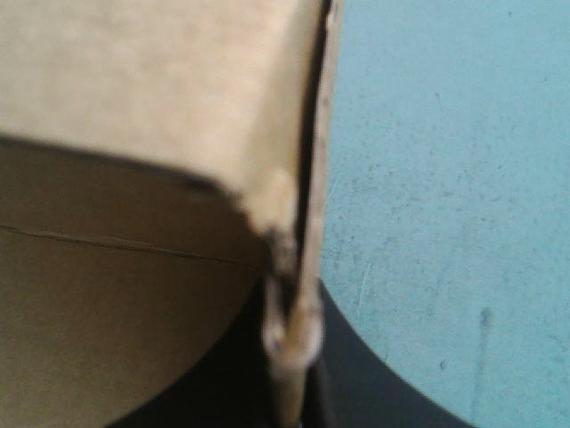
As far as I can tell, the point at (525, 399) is 247 mm from the camera.
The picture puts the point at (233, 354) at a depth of 82 mm.
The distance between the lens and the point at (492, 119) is 298 mm.
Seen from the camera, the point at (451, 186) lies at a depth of 283 mm.
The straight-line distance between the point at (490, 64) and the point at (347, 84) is 102 mm.
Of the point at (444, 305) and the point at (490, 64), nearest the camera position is the point at (444, 305).
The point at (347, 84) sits 305 mm from the camera.
